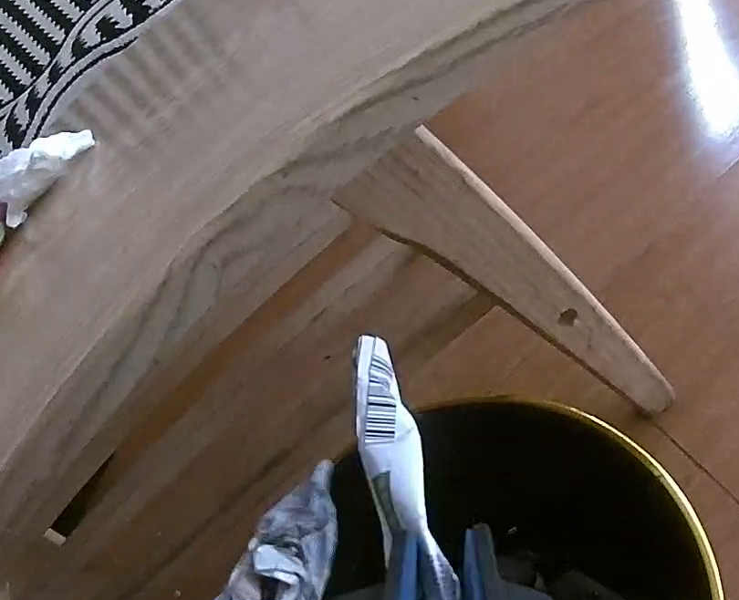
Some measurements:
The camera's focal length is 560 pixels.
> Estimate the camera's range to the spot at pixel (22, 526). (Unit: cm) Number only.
15.1
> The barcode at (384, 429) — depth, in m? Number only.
0.146
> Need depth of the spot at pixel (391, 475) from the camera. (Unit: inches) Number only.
5.4
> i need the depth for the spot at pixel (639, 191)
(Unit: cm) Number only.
65.1
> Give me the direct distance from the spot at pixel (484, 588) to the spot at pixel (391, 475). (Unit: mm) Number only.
50
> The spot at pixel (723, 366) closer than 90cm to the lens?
yep
